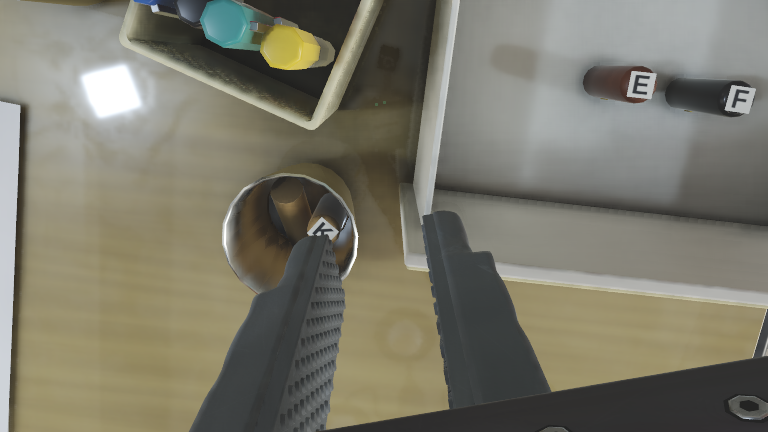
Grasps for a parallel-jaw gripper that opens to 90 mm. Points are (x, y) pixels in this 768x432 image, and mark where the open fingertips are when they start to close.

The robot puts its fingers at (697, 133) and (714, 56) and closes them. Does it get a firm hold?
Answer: Yes

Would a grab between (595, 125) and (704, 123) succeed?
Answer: No

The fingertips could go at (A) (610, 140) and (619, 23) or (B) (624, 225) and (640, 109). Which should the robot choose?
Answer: A

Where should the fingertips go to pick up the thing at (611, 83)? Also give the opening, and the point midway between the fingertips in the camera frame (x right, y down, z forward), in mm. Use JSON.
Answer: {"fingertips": [[609, 121], [622, 44]], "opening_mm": 40, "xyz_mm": [122, -70, 313]}

